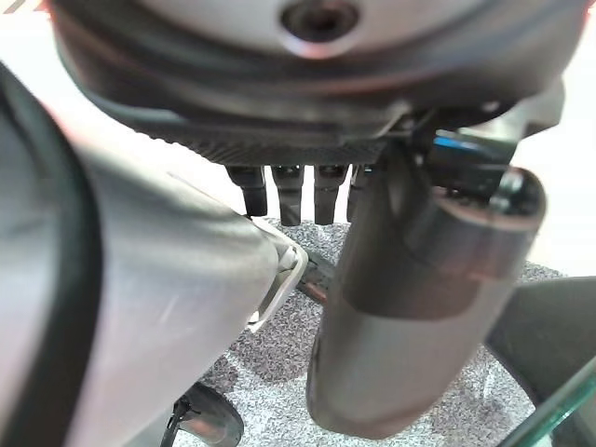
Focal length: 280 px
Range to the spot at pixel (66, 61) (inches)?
2 in

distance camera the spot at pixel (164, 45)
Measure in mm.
45 mm

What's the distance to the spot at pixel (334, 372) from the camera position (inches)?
4 in

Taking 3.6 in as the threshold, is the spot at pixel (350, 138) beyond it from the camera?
no

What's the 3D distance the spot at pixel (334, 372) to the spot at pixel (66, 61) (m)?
0.10 m

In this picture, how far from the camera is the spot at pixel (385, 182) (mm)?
64 mm

